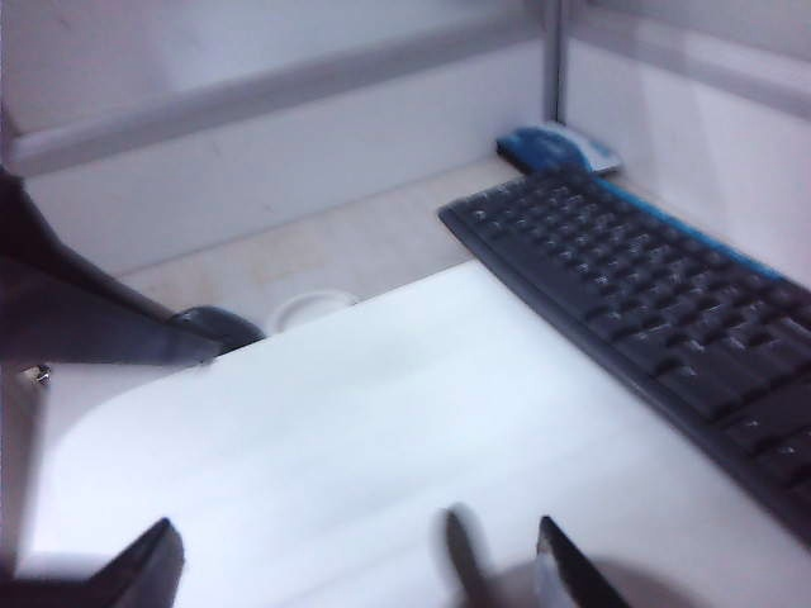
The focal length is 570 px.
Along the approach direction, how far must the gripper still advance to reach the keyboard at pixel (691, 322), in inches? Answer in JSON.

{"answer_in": 9.2}

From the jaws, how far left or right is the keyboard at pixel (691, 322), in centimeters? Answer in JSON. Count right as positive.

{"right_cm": 17.2}

